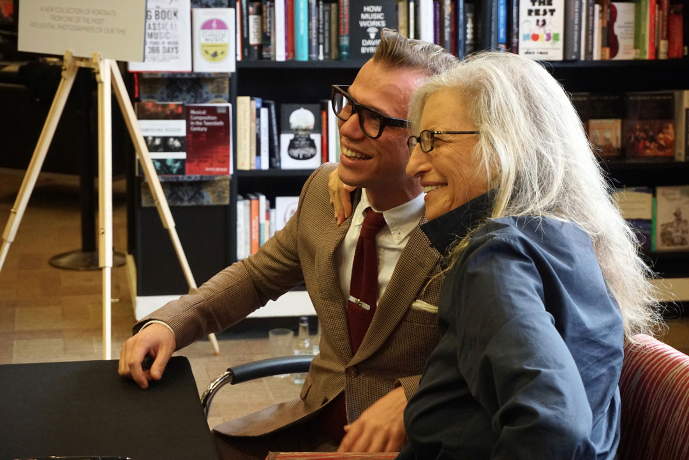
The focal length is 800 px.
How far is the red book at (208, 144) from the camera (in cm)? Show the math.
Opposite edges: (208, 104), (209, 175)
Physical span ≈ 30.5 cm
Span in the image = √((209 - 208)² + (175 - 104)²) = 71 px
Distance = focal length × physical span / span in the image = 800 × 30.5 / 71 = 343.7 cm
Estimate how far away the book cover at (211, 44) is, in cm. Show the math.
Opposite edges: (213, 8), (213, 72)
Physical span ≈ 26.6 cm
Span in the image = 72 - 8 = 64 px
Distance = focal length × physical span / span in the image = 800 × 26.6 / 64 = 332.5 cm
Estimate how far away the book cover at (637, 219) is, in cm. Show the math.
Opposite edges: (617, 189), (650, 251)
Physical span ≈ 34.5 cm
Span in the image = √((650 - 617)² + (251 - 189)²) = 70 px
Distance = focal length × physical span / span in the image = 800 × 34.5 / 70 = 394.3 cm
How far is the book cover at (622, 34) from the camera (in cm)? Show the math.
Opposite edges: (622, 2), (622, 59)
Physical span ≈ 26.7 cm
Span in the image = 59 - 2 = 57 px
Distance = focal length × physical span / span in the image = 800 × 26.7 / 57 = 374.7 cm
